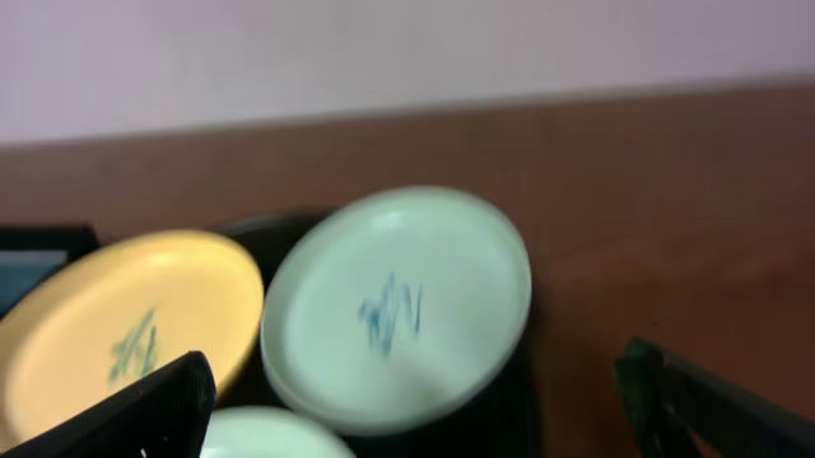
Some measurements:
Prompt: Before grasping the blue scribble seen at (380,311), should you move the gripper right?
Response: no

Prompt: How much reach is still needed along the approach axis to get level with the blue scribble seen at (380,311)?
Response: about 158 mm

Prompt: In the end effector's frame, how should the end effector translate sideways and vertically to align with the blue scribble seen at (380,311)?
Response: left by 17 mm, down by 96 mm

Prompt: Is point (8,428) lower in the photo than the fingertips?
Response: yes

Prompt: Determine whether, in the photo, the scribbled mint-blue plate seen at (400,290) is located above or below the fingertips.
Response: above

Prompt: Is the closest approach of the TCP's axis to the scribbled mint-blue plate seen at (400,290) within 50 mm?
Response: no

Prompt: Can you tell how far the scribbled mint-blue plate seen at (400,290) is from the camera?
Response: about 288 mm

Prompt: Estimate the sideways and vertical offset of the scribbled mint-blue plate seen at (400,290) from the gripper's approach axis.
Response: left by 3 mm, down by 88 mm

